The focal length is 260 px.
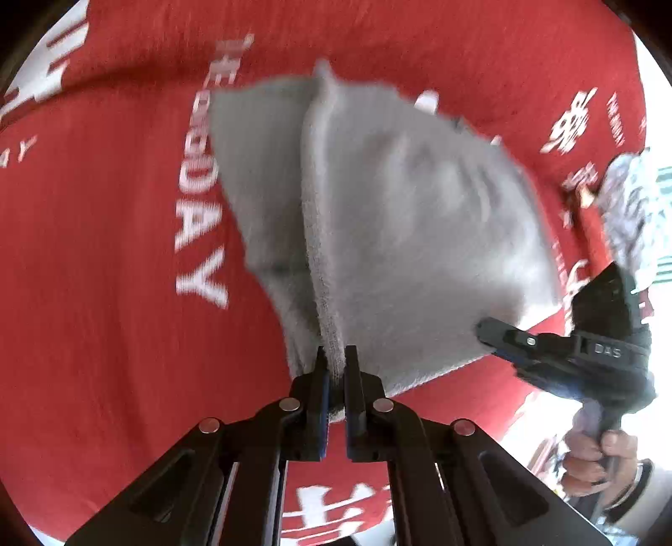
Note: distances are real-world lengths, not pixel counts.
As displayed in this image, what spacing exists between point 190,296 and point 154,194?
7.7 cm

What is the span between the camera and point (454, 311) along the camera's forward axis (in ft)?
0.608

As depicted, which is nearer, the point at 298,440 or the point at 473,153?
the point at 298,440

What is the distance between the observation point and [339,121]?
18.7 cm

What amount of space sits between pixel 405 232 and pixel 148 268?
0.570 feet

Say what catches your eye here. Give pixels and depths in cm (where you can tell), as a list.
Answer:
- folded grey garment (419, 235): 18.6 cm
- red cloth (105, 294)

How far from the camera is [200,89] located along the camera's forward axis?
15.7cm

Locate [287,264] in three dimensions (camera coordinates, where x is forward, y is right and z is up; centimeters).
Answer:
(14.7, -2.8, 1.2)

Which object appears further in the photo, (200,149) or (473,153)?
(473,153)

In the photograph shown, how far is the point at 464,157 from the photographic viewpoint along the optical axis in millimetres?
248

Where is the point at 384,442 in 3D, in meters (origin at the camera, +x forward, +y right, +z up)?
(0.068, 0.014, -0.048)

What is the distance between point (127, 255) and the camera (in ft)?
0.408

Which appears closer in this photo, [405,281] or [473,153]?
[405,281]

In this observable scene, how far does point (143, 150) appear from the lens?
0.136 m

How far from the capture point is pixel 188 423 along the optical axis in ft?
0.394

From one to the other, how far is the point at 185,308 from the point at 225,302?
24 millimetres

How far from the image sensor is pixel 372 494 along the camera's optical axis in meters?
0.150

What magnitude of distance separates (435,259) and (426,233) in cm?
2.1
